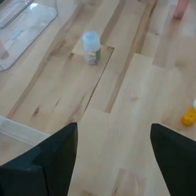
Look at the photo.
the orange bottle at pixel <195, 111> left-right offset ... 13.1 centimetres right
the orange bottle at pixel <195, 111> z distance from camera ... 25.7 centimetres
